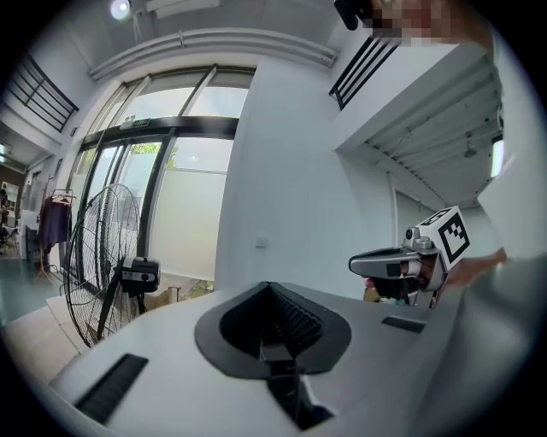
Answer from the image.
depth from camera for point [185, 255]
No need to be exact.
4 ft.
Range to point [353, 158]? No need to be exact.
5 ft.
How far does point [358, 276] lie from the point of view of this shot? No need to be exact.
4 ft.
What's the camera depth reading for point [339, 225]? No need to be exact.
4 ft.
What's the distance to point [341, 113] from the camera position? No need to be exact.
4 ft.
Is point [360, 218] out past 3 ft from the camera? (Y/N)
Y.
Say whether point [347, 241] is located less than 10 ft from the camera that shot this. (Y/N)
Y.
